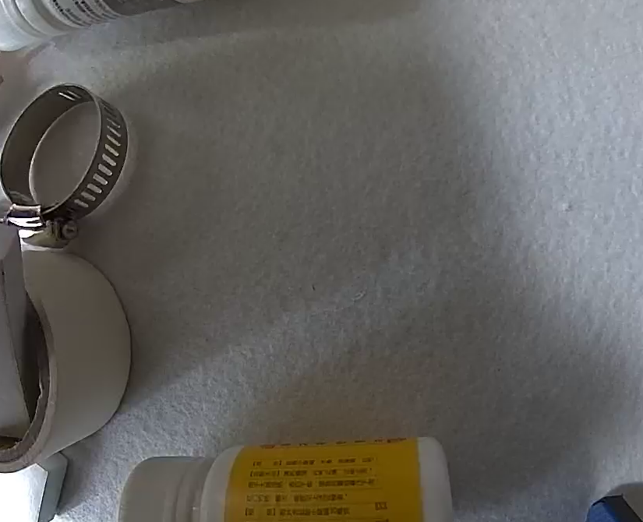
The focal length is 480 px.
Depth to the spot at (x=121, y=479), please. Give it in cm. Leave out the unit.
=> 11.2
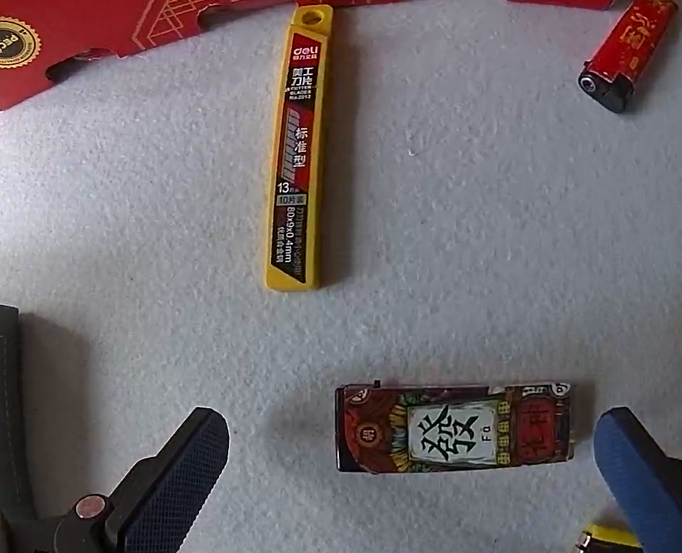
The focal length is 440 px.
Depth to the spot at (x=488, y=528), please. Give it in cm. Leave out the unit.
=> 11.1
